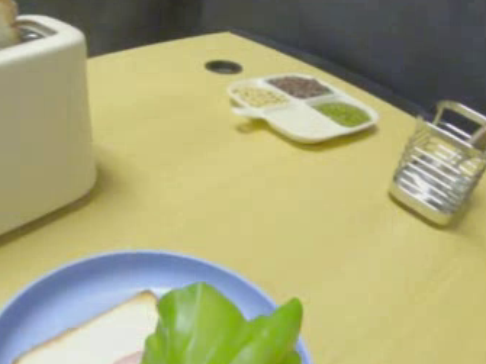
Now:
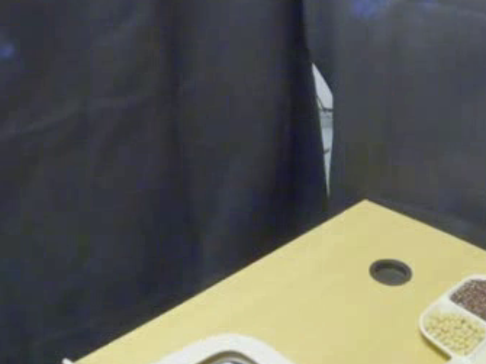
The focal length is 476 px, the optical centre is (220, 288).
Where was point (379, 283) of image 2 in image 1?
[209, 71]
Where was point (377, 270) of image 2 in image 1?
[213, 65]
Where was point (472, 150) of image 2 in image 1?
out of view
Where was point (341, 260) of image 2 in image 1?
[184, 57]
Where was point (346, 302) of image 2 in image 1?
[172, 77]
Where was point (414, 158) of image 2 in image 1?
[275, 2]
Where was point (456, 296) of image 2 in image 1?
[271, 80]
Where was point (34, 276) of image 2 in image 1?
out of view
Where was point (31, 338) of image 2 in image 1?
out of view
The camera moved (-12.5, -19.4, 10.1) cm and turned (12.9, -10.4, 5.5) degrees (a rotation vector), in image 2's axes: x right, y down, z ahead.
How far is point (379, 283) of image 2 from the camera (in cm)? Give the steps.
In image 1: (209, 71)
Lens distortion: too large to triangulate
Estimated depth ≈ 56.5 cm
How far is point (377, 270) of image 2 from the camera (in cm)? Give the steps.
In image 1: (213, 65)
Lens distortion: too large to triangulate
Estimated depth ≈ 58.8 cm
